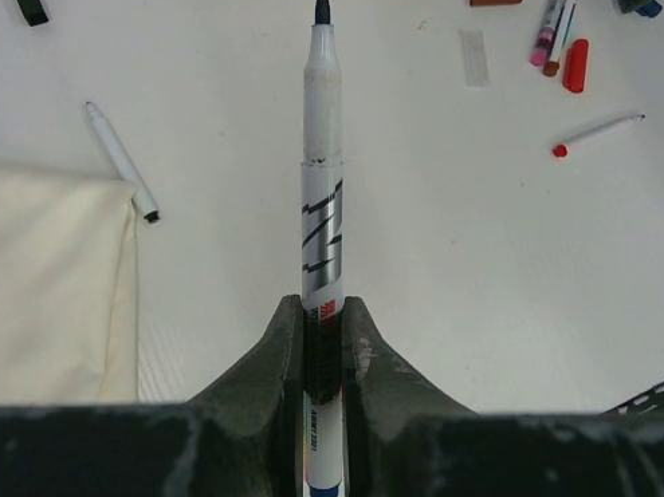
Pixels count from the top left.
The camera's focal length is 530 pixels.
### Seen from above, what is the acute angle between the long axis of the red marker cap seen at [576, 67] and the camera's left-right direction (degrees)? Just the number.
78

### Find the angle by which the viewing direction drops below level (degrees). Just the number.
76

